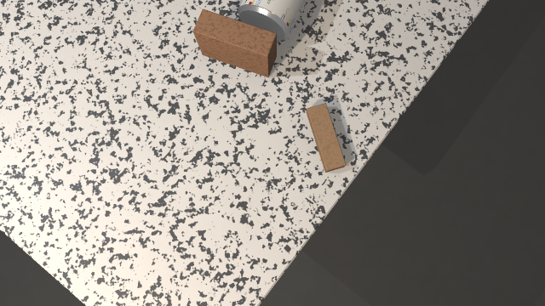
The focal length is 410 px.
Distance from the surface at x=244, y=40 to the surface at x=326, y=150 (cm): 15.2 cm
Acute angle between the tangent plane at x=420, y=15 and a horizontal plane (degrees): 0 degrees
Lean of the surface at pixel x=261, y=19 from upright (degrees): 0 degrees
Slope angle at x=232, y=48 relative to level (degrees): 89 degrees
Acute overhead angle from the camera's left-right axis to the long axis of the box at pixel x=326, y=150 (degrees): 74 degrees
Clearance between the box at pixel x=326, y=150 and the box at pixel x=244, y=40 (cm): 6.2 cm
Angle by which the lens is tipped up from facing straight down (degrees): 11 degrees
